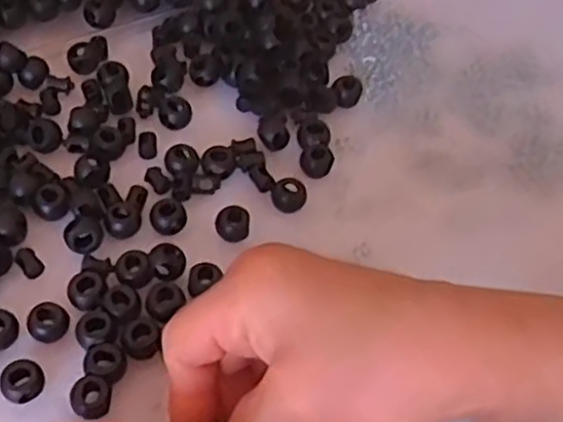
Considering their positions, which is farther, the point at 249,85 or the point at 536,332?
the point at 249,85

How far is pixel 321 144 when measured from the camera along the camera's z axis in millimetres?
386

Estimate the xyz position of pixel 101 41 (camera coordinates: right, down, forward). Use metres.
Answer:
(-0.102, -0.096, 0.409)

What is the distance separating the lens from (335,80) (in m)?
0.411

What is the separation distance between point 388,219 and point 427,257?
0.027 metres

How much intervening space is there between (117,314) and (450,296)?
0.482 ft

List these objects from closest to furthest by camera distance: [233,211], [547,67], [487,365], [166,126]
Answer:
[487,365]
[233,211]
[166,126]
[547,67]

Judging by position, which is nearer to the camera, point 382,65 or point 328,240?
point 328,240

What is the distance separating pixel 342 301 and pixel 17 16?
0.279 meters

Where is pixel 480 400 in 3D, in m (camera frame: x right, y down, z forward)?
(0.063, 0.061, 0.236)

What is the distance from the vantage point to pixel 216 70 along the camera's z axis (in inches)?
16.06

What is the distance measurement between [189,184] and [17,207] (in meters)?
0.083

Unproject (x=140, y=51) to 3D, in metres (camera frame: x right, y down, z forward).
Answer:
(-0.082, -0.092, 0.418)

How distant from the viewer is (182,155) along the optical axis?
37.1 cm

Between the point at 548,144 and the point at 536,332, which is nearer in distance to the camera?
the point at 536,332

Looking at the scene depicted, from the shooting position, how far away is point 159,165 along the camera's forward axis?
369 millimetres

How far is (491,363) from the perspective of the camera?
0.775 ft

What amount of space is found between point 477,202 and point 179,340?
0.618 feet

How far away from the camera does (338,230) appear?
0.362 m

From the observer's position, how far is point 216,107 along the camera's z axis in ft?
1.309

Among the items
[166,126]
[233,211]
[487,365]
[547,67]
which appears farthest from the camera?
[547,67]

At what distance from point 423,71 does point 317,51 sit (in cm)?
6.2

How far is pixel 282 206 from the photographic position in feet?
1.199
